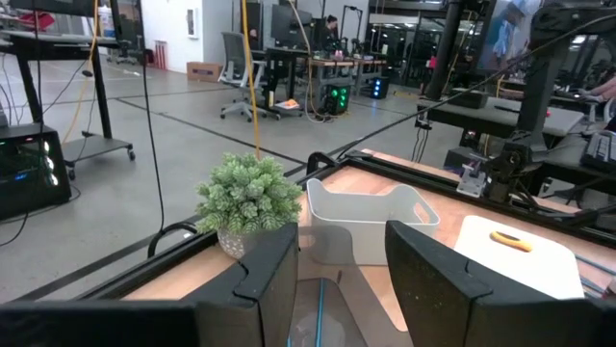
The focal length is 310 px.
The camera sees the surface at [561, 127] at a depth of ninety-five centimetres.
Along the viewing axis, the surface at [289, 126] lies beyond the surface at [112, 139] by one hundred forty-four centimetres.
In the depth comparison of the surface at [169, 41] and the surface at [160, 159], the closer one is the surface at [160, 159].
